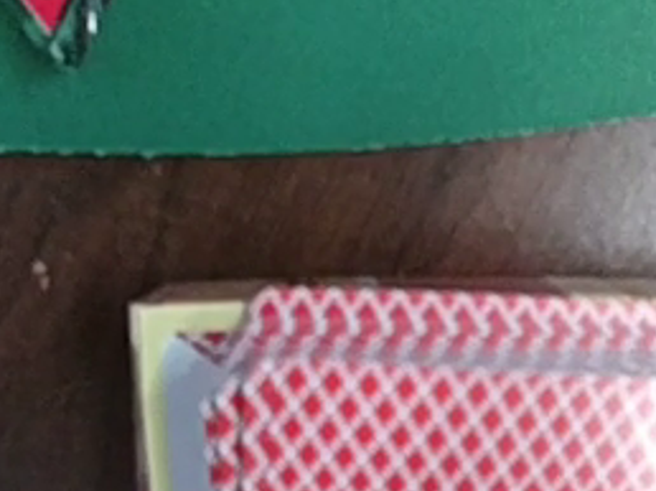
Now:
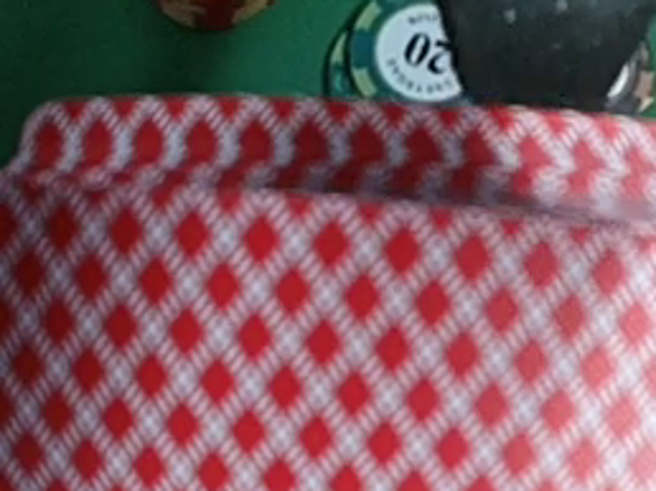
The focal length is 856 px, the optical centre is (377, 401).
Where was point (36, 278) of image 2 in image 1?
moved
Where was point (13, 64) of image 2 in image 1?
out of view
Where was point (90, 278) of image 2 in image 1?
moved
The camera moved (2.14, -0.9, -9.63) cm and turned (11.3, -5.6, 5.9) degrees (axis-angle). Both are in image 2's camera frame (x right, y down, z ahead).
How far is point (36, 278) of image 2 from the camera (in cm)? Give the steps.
Match in image 1: it moved, so can't triangulate
Depth ≈ 4.7 cm
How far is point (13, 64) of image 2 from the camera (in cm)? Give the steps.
Match in image 1: out of view, so can't triangulate
Depth ≈ 21.1 cm
